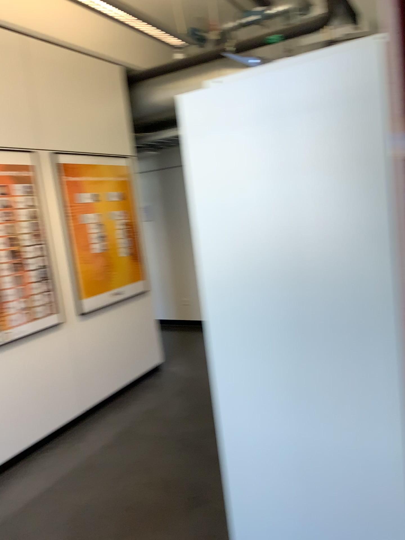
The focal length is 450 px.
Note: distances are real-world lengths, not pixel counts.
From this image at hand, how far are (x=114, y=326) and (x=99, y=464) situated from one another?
124cm

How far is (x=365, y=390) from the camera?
1083 millimetres

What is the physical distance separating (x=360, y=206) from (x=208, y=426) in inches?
103

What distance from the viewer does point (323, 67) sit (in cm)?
102

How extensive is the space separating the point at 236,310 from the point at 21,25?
296cm

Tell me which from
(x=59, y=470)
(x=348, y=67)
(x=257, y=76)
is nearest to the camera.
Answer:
(x=348, y=67)

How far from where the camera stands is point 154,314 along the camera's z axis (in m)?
4.39

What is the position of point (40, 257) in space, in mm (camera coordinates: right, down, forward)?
(-1155, -48, 3219)

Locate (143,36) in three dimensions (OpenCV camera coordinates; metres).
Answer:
(-0.54, -2.13, 4.20)

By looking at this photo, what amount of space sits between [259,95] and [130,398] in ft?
10.8

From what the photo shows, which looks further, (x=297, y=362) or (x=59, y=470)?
(x=59, y=470)

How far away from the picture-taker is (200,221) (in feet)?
4.11

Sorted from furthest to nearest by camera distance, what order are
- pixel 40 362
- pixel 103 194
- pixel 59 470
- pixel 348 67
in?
pixel 103 194, pixel 40 362, pixel 59 470, pixel 348 67

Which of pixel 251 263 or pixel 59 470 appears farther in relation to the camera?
pixel 59 470

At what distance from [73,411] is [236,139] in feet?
9.74

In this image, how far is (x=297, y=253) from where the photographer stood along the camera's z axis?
1110mm

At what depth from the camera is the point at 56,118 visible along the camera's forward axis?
11.2 feet

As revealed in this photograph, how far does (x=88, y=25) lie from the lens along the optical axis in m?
3.64

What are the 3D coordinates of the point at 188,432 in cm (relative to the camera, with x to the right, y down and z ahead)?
(-10, 120, 321)

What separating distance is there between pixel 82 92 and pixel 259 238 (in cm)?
306

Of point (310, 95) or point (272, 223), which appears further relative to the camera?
point (272, 223)

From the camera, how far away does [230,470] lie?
1.33 m

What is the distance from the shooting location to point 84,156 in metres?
3.64
